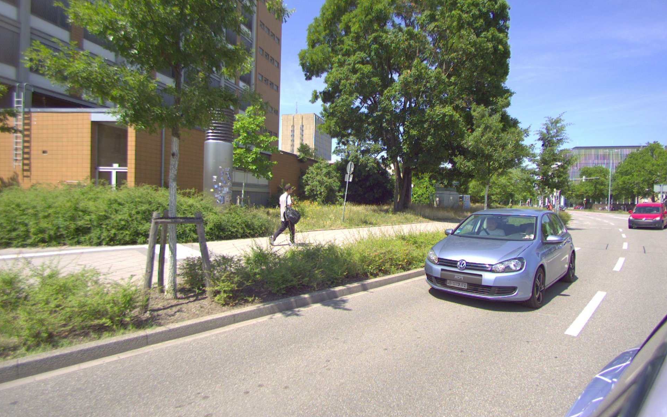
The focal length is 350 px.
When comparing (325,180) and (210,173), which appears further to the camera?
(325,180)

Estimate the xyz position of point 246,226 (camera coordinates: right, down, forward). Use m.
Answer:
(-2.87, 0.58, 11.38)

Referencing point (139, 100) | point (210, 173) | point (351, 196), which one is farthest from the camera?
point (351, 196)

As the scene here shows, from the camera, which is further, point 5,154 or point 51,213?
point 5,154

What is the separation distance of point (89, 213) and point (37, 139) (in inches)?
483

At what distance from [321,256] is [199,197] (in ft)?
20.9

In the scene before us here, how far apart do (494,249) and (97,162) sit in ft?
60.6

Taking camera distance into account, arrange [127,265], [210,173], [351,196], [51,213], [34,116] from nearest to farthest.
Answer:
[127,265], [51,213], [210,173], [34,116], [351,196]

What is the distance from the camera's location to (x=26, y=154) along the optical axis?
17.2 m

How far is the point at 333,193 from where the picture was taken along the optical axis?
3206 cm

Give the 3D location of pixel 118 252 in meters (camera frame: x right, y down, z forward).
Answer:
(-4.87, 0.96, 7.78)

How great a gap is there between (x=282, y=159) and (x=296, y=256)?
22974mm

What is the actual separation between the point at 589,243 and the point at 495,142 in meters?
6.22

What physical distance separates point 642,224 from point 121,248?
30188 mm

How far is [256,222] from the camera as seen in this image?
1165cm

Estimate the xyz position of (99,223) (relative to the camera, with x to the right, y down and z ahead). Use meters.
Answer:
(-6.07, 0.38, 8.90)

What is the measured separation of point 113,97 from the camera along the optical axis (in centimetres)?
422

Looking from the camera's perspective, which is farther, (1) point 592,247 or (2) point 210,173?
(1) point 592,247

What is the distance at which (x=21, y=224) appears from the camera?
27.2 ft

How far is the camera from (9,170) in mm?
17413

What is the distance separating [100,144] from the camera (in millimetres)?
17055

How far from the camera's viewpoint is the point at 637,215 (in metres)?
23.9

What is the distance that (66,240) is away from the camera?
8.59 meters
